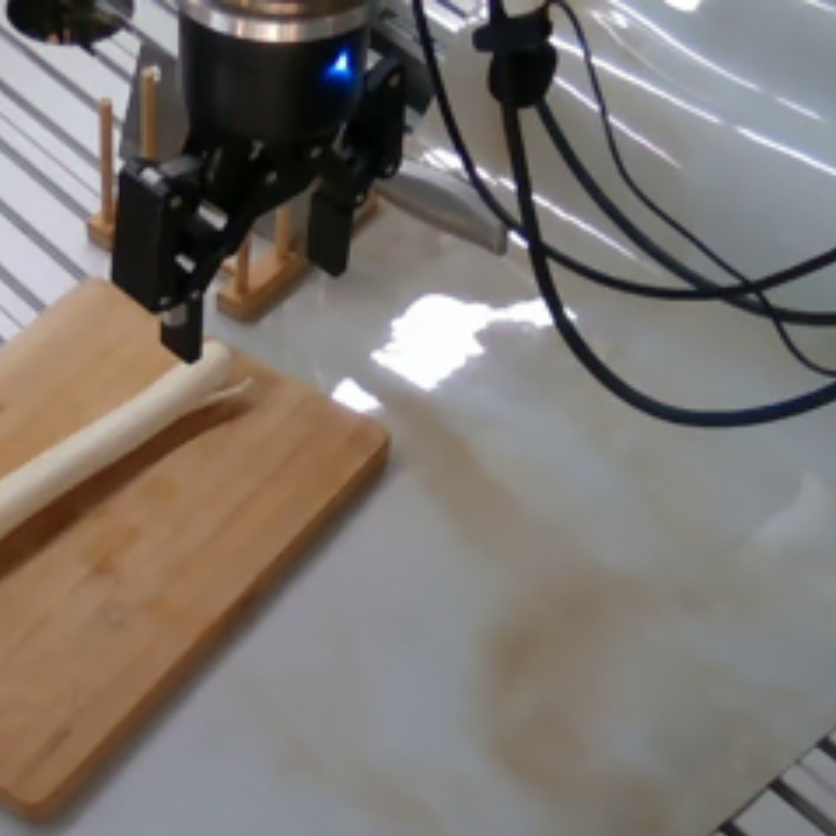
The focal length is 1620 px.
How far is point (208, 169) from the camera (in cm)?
64.7
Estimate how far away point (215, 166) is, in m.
0.65
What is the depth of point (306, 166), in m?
0.69
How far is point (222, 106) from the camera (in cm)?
62.6
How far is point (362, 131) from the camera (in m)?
0.73
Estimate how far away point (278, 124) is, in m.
0.62
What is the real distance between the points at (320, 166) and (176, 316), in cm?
8.7
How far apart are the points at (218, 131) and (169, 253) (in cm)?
5.2
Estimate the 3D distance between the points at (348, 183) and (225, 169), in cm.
7.6
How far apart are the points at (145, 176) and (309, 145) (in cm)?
7.7
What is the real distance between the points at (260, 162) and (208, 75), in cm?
4.8
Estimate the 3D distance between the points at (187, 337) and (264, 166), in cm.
8.6
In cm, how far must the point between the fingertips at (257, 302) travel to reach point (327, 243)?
4.4
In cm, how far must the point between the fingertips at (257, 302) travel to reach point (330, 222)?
4.9
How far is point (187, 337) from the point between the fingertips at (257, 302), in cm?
5.1
